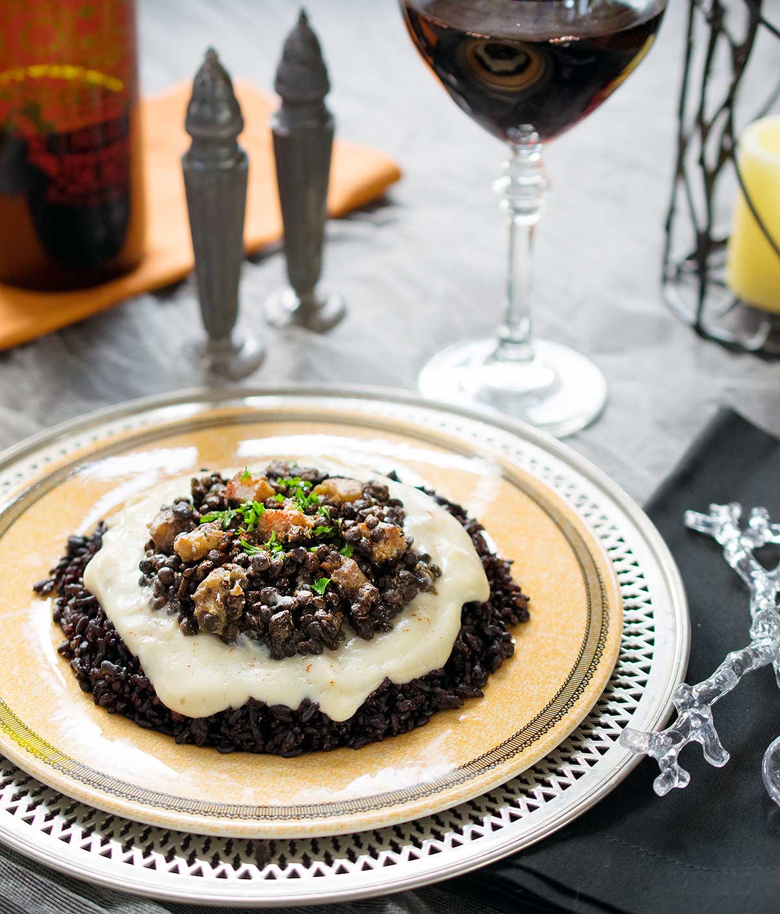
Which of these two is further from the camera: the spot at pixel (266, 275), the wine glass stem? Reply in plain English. Comparing the spot at pixel (266, 275) with the wine glass stem, the object at greater depth is the spot at pixel (266, 275).
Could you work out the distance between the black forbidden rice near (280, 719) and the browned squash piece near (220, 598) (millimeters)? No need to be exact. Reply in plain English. The distance separating the black forbidden rice near (280, 719) and the browned squash piece near (220, 598) is roughly 48 millimeters.
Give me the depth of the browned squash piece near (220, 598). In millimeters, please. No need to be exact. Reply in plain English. The z-distance from the camera to the browned squash piece near (220, 598) is 611 millimeters.
